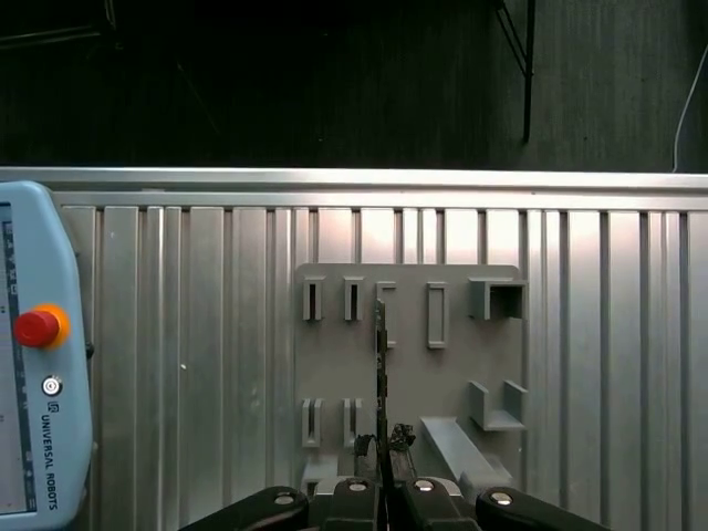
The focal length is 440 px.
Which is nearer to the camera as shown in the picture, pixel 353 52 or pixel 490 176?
pixel 490 176

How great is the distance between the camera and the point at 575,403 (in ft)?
1.37

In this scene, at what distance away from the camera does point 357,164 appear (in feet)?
4.09

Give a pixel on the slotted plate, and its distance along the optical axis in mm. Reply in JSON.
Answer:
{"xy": [454, 371], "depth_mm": 407}

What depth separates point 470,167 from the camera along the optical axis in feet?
4.13

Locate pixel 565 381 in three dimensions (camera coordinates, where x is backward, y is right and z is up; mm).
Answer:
(-417, 204, -105)

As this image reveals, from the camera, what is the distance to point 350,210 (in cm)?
41.5

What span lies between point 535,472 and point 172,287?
0.39 meters

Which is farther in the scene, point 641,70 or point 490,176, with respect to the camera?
point 641,70

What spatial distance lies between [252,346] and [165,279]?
0.338 ft

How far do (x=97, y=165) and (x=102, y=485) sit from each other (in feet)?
3.57

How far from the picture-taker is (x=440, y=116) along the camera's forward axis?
4.131 feet

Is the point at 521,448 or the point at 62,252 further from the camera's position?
the point at 521,448

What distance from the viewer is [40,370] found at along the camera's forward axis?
1.193 feet

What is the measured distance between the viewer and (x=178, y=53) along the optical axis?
49.07 inches

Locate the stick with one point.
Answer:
[382, 354]

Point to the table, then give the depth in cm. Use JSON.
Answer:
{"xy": [200, 333], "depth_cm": 40.7}

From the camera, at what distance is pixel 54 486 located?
14.33 inches

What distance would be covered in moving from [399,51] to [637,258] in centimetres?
105.8

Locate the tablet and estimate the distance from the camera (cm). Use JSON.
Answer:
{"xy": [33, 444], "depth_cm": 36.4}

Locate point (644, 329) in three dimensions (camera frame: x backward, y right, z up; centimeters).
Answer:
(-42.2, 28.4, -5.6)
